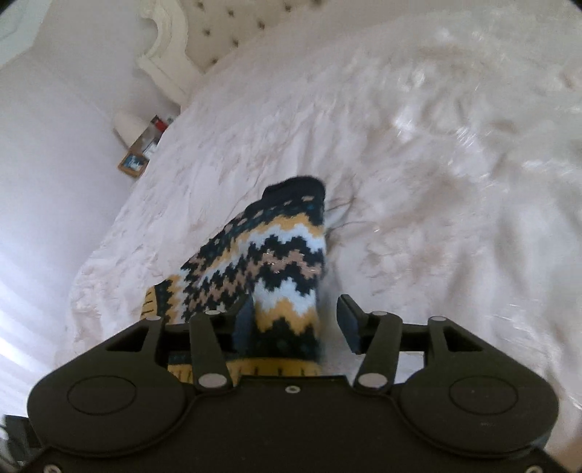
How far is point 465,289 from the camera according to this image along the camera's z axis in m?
0.13

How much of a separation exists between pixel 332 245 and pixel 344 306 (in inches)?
3.64

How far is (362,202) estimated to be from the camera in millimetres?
211

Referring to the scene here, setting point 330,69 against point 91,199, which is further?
point 91,199

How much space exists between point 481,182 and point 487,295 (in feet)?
0.27

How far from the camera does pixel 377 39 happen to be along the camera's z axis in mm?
398

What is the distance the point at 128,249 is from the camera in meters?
0.54

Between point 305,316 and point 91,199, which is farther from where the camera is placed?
point 91,199

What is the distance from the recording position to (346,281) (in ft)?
0.59

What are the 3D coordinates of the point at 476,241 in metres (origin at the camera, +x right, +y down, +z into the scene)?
(0.109, 0.000, 0.138)

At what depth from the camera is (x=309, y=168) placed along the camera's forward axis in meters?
0.28

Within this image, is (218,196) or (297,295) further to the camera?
(218,196)

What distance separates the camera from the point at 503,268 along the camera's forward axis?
120 mm

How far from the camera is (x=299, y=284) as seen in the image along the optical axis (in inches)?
6.06

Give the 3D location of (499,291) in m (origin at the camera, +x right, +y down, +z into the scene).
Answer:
(0.111, 0.027, 0.116)

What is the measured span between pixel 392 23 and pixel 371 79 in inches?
10.01

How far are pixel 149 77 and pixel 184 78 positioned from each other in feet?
0.79

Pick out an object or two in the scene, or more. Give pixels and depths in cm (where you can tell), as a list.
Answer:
- pale wall [47,153]
- bedside stand [145,142]: 141.0 cm
- white bedspread [400,153]: 21.4 cm
